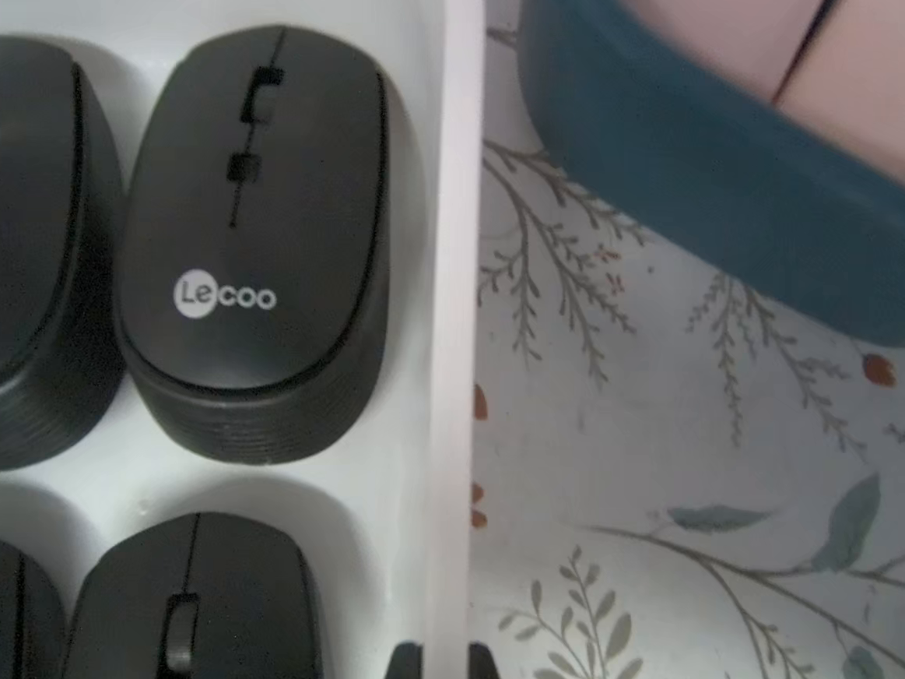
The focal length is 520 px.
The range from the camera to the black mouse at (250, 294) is 11 centimetres.
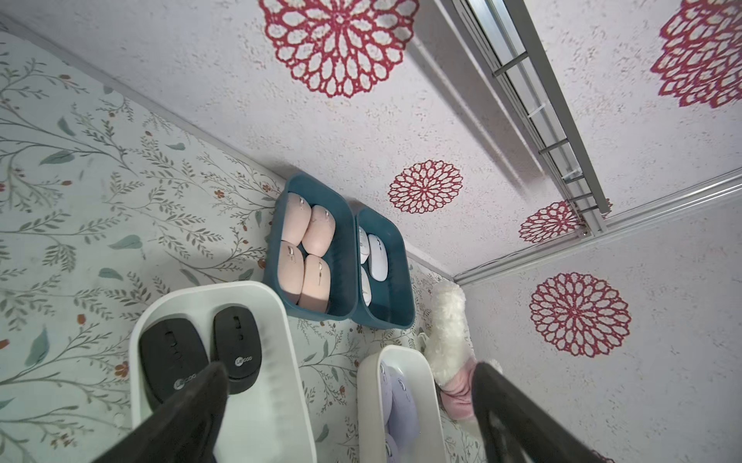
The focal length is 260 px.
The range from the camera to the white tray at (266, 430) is 33 centimetres.
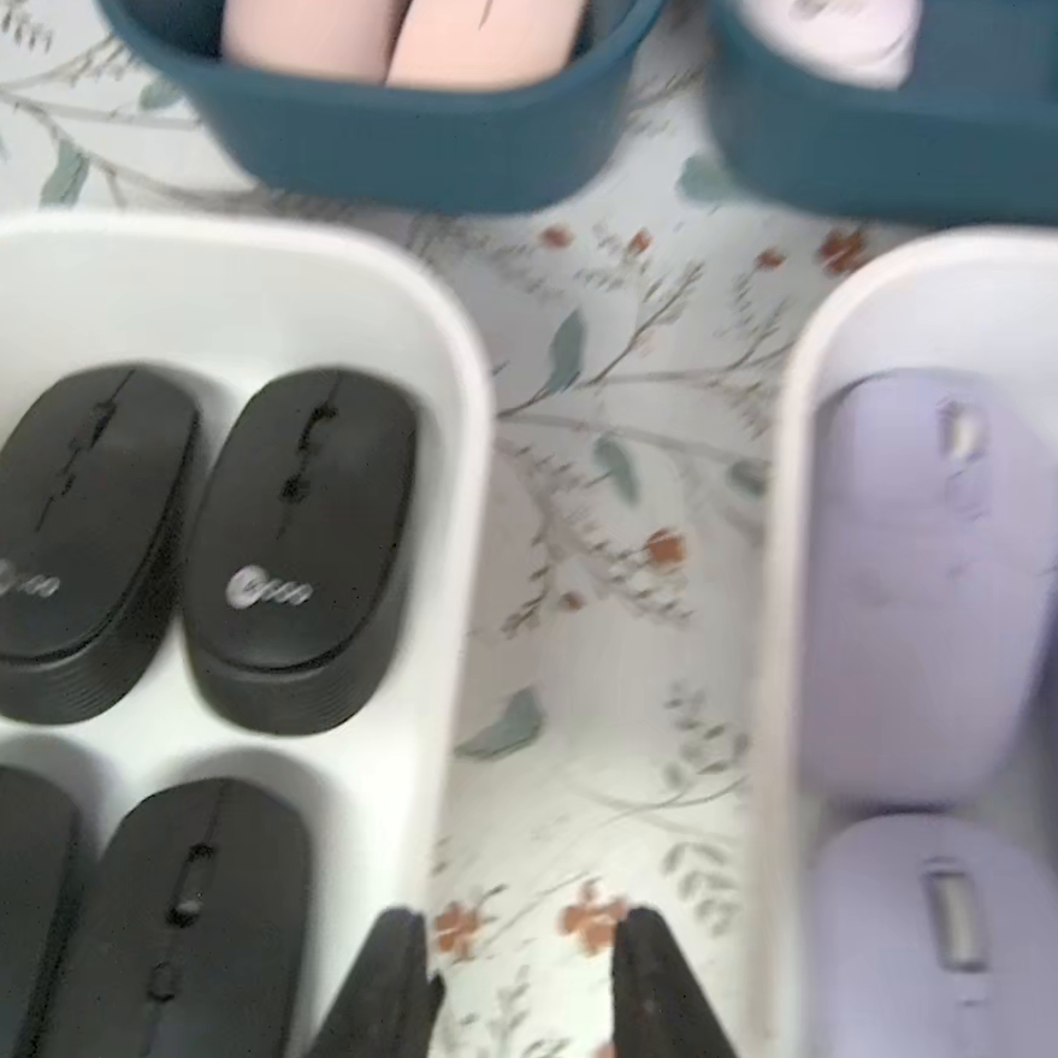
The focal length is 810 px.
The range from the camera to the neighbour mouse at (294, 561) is 22 centimetres.
